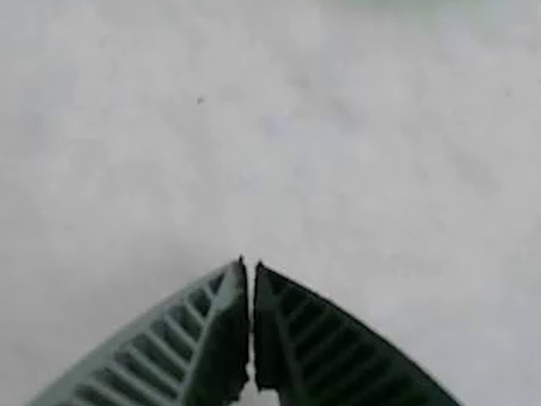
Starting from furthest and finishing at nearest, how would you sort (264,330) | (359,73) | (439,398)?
(359,73)
(264,330)
(439,398)

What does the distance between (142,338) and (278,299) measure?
0.022 metres

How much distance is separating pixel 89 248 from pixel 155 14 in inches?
2.03

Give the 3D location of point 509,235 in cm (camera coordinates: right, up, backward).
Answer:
(4.5, -0.6, -14.3)

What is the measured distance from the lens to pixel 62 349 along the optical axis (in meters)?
0.160

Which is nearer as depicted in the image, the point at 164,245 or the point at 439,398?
the point at 439,398

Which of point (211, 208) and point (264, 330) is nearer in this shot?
point (264, 330)

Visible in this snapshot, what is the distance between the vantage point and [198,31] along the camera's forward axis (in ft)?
0.528

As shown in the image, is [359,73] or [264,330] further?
[359,73]

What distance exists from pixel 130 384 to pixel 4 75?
0.093m

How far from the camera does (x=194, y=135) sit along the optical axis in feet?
0.521

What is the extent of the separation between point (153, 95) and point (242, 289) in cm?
5.2

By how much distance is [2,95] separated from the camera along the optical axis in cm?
16.8

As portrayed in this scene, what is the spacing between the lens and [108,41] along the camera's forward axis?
164 mm

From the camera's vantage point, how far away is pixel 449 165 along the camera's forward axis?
14.7cm

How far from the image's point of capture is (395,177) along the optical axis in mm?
149

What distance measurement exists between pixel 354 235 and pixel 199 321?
44 millimetres

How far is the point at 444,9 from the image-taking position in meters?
0.150

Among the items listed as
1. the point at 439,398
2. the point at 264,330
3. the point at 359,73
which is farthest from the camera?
the point at 359,73

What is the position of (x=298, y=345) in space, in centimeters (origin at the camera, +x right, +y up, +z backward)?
(0.4, -2.1, -11.3)

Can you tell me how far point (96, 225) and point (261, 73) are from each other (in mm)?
46

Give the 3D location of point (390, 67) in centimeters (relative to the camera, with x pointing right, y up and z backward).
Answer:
(2.4, 2.7, -15.0)

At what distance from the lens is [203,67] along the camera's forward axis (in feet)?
0.525
